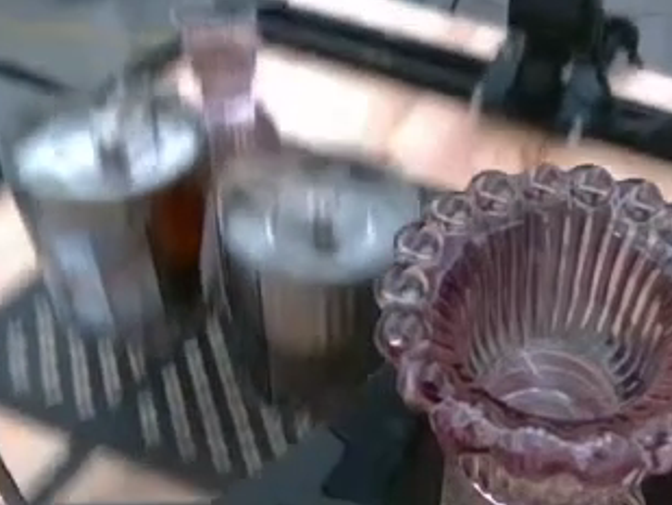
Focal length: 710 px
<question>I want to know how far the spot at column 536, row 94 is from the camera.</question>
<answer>That's 0.714m.</answer>
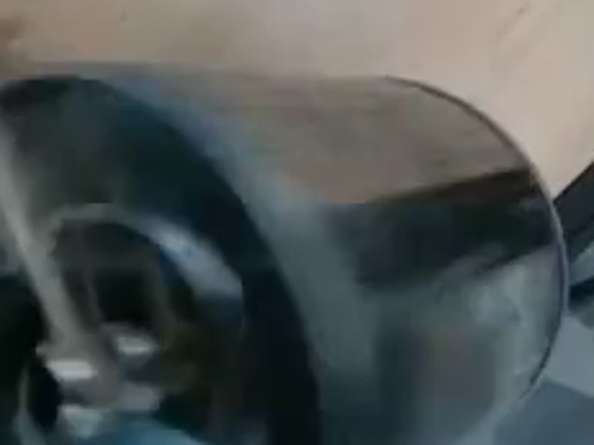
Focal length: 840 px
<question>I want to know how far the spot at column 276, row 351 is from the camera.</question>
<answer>That's 0.105m.</answer>
